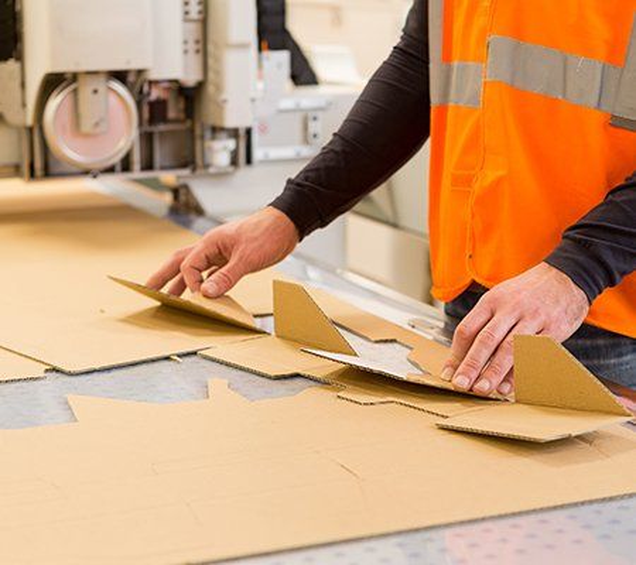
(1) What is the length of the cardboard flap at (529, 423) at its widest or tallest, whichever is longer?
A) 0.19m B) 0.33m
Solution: A) 0.19m
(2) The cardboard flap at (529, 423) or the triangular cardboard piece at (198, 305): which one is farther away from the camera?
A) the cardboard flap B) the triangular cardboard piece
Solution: B) the triangular cardboard piece
